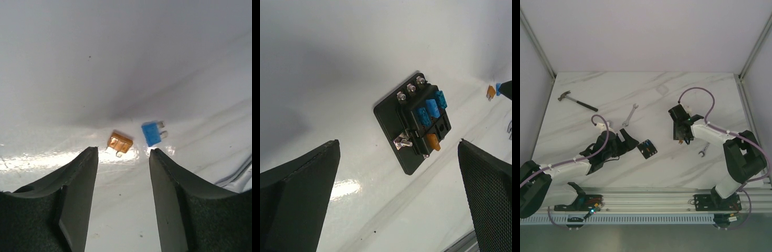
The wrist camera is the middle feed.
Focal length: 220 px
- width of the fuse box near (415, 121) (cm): 7
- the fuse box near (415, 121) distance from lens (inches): 8
